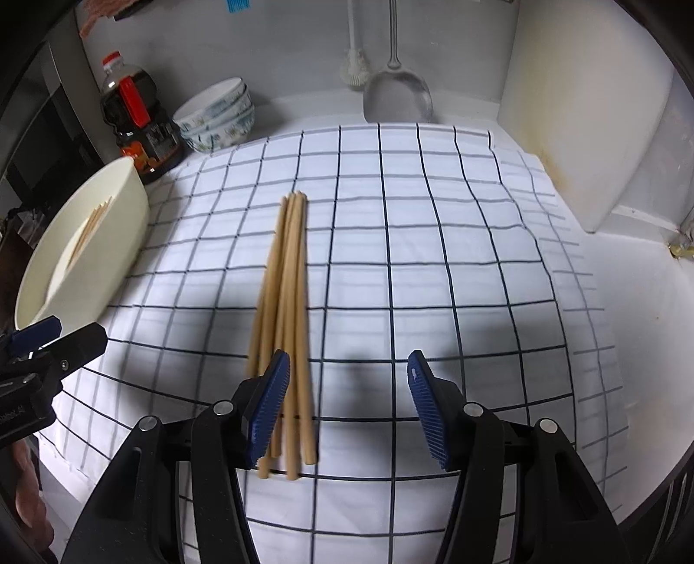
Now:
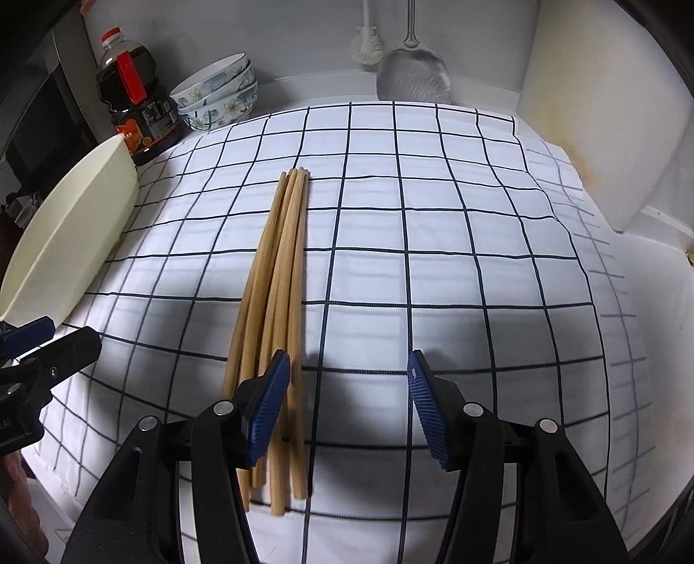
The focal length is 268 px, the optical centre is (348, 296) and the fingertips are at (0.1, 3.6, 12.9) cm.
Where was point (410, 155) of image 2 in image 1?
[393, 175]
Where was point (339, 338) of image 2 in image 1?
[336, 336]
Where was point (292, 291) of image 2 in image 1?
[297, 300]
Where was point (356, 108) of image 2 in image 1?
[345, 132]
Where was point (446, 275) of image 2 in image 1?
[423, 282]
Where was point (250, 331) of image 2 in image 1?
[266, 333]
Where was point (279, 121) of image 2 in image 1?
[277, 146]
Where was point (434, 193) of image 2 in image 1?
[413, 211]
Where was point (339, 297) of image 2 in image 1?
[336, 304]
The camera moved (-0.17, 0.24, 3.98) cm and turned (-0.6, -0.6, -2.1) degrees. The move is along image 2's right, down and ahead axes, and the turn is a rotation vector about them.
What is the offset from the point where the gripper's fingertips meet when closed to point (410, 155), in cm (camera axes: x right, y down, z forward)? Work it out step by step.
Match in image 1: (393, 175)
Lens distortion: too large to triangulate
Estimated depth: about 22.2 cm
Right of the camera: about 5.8 cm
Down from the camera: about -13.3 cm
From the fingertips = (right, down, depth) - fingertips = (5.8, -13.3, 22.2) - (0.1, 3.6, 12.9) = (5.7, -16.9, 9.3) cm
If I closed now, would that point be between the fingertips? no
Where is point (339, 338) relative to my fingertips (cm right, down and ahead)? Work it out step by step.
Match in image 1: (336, 336)
Lens distortion: small
Without the rotation = (336, 336) rotated by (0.6, 0.6, 2.1) degrees = (337, 333)
Disparity in y = 333 - 338 = -5 px, too small to triangulate
Estimated depth: about 14.4 cm
Right of the camera = (x - centre x) * depth / focal length = (339 - 348) * 14.4 / 268 = -0.5 cm
Down from the camera = (y - centre y) * depth / focal length = (338 - 296) * 14.4 / 268 = 2.3 cm
From the fingertips = (right, down, depth) - fingertips = (-0.5, 2.3, 14.4) - (0.1, 3.6, 12.9) = (-0.6, -1.3, 1.5) cm
If I closed now, would that point be between the fingertips? no
